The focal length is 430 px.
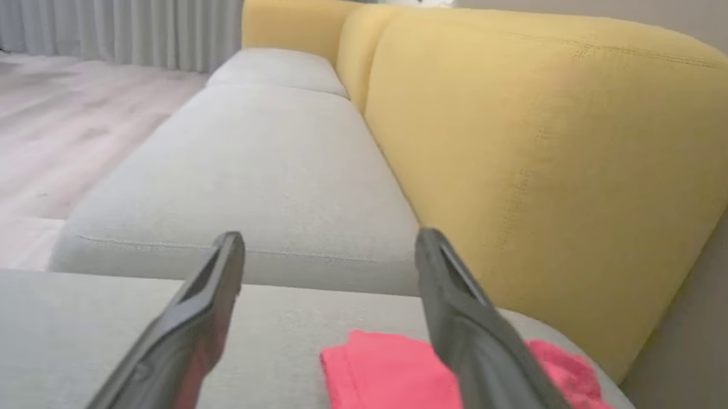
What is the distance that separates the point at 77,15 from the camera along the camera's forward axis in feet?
10.283

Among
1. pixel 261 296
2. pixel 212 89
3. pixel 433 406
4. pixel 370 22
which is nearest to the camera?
pixel 433 406

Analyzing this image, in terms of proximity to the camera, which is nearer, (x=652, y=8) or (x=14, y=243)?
(x=652, y=8)

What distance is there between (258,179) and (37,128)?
167.4 centimetres

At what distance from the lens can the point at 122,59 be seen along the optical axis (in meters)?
3.303

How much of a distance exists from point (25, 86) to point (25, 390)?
2.807 meters

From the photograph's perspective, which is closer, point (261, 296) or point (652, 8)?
point (261, 296)

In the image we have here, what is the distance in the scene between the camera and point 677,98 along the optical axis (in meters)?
0.491

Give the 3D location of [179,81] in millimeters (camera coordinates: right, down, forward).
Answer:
(-1318, -881, 2935)

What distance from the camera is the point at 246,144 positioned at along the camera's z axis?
32.99 inches

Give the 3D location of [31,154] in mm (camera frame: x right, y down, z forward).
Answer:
(-1259, -190, 1490)

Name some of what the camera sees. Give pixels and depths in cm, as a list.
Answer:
- yellow backrest (547, 149): 50.9 cm
- garment (392, 404): 25.2 cm

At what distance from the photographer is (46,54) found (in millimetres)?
3215

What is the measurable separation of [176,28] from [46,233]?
2721mm

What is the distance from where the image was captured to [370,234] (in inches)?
25.06

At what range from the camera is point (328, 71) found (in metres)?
2.031

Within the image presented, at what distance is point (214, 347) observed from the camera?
8.1 centimetres

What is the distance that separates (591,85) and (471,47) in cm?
26.5
